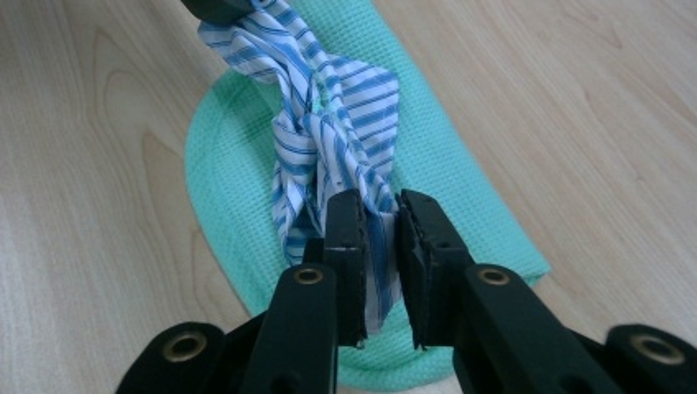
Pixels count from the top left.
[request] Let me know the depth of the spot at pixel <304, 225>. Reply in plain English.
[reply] The distance from the camera to the spot at pixel <304, 225> comes out to 11.9 cm.
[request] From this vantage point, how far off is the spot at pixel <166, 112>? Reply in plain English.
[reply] The photo places the spot at pixel <166, 112> at a depth of 17.7 cm.
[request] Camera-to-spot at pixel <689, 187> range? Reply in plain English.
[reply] As far as I can tell, the spot at pixel <689, 187> is 19.4 cm from the camera.
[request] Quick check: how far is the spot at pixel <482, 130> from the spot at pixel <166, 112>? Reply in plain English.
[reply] The Euclidean distance from the spot at pixel <482, 130> to the spot at pixel <166, 112> measures 16.4 cm.
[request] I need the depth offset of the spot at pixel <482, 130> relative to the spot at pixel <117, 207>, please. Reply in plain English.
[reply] The range offset of the spot at pixel <482, 130> beyond the spot at pixel <117, 207> is 3.6 cm.
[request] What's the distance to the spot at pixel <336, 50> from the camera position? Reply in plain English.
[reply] The distance from the camera to the spot at pixel <336, 50> comes out to 16.8 cm.
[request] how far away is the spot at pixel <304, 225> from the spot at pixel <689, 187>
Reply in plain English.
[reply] The spot at pixel <689, 187> and the spot at pixel <304, 225> are 21.4 cm apart.
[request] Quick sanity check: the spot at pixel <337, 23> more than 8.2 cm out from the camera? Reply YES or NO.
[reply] YES
